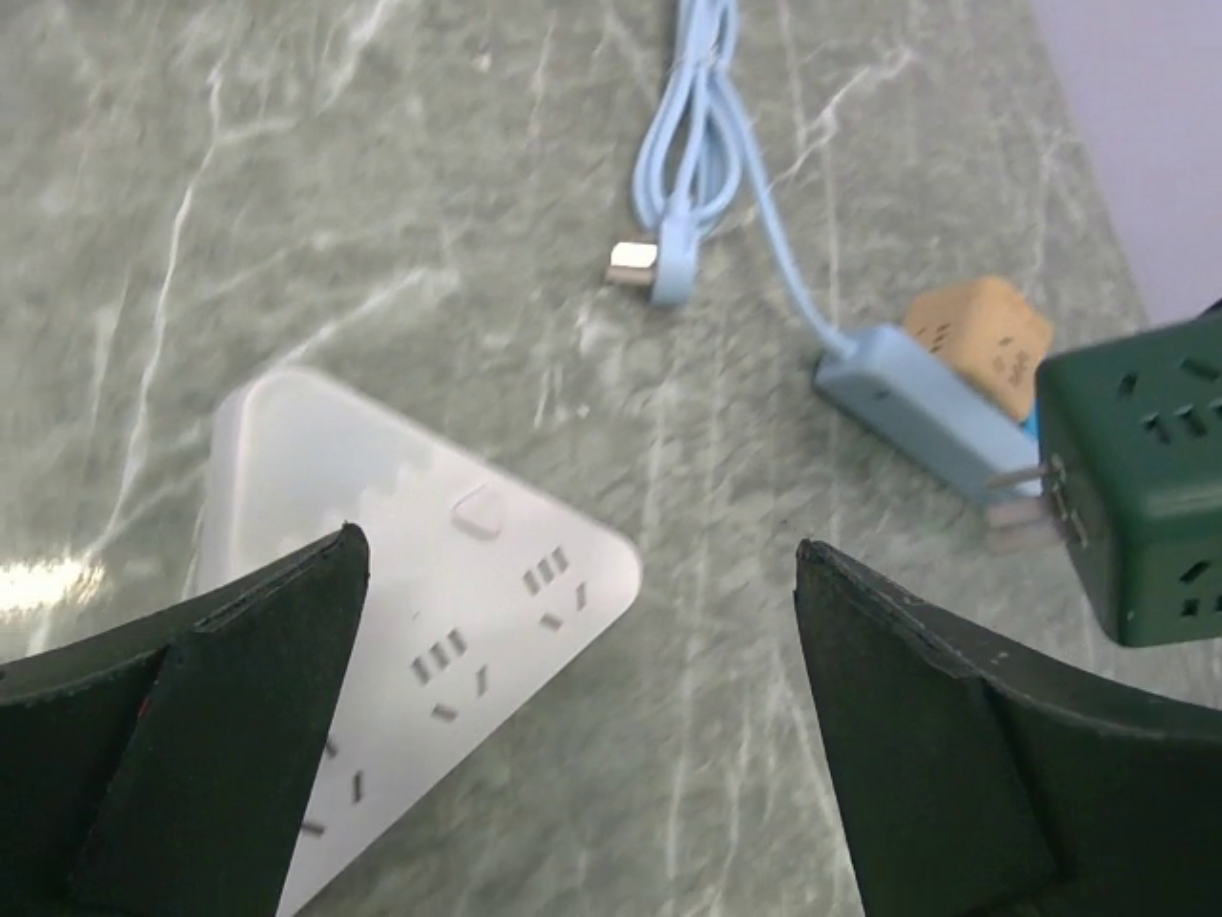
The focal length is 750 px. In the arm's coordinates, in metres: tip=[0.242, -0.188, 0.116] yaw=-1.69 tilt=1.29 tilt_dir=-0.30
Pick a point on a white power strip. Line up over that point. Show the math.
White power strip: at (493, 581)
Spot straight below the gripper: (452, 601)
Error right in the image ≈ 0.011 m
Error up in the image ≈ 0.007 m
Image right, in the arm's axes = (cos(yaw), sin(yaw)) = (cos(-1.69), sin(-1.69)) = (-0.119, -0.993)
Image up, in the arm's axes = (-sin(yaw), cos(yaw)) = (0.993, -0.119)
Move = error right × image right + error up × image up = 0.011 × (-0.119, -0.993) + 0.007 × (0.993, -0.119) = (0.006, -0.012) m
New position = tip + move = (0.242, -0.188) + (0.006, -0.012) = (0.248, -0.200) m
Length of the move = √(0.006² + (-0.012)²) = 0.013 m
Already lined up (within 0.02 m)? 0.013 < 0.02, so yes
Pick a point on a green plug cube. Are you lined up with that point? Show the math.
Green plug cube: at (1131, 405)
Spot straight below the gripper: (452, 601)
Error right in the image ≈ 0.100 m
Error up in the image ≈ 0.034 m
Image right, in the arm's axes = (cos(yaw), sin(yaw)) = (cos(-1.69), sin(-1.69)) = (-0.119, -0.993)
Image up, in the arm's axes = (-sin(yaw), cos(yaw)) = (0.993, -0.119)
Move = error right × image right + error up × image up = 0.100 × (-0.119, -0.993) + 0.034 × (0.993, -0.119) = (0.022, -0.103) m
New position = tip + move = (0.242, -0.188) + (0.022, -0.103) = (0.264, -0.291) m
Length of the move = √(0.022² + (-0.103)²) = 0.105 m
Lined up (within 0.02 m)? 0.105 ≥ 0.02, so no
